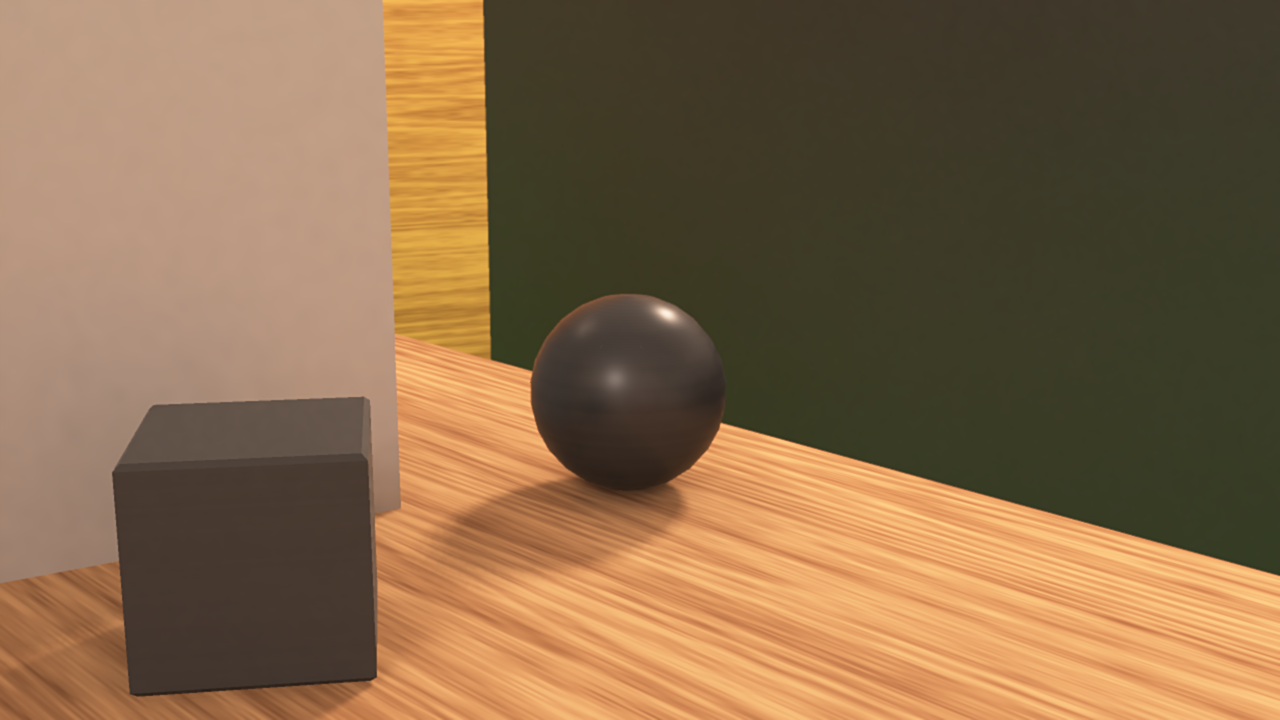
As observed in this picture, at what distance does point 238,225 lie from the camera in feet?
1.108

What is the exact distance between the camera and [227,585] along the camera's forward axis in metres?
0.267

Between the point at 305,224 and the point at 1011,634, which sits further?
the point at 305,224

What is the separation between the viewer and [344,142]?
0.348m

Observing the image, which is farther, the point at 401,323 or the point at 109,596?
the point at 401,323

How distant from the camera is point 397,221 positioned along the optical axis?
294.7 centimetres

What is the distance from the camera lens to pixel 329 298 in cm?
35.3

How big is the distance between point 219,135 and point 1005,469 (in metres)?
0.568

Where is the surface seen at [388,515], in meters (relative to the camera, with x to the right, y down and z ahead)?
(-0.061, 0.038, 0.368)

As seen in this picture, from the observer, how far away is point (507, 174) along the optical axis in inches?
43.02

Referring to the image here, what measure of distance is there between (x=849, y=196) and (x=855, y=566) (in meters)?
0.550

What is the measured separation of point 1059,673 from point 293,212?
0.191 meters

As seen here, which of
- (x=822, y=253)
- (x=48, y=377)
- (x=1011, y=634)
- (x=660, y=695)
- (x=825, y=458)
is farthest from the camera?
(x=822, y=253)

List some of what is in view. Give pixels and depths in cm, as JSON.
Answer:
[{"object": "ball", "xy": [628, 391], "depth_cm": 36.1}]

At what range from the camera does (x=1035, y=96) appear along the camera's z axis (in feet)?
2.504

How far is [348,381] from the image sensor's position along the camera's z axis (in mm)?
359

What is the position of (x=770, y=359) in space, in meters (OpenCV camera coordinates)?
(0.079, 0.000, 0.927)

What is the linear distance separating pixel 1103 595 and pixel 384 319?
17.3 centimetres
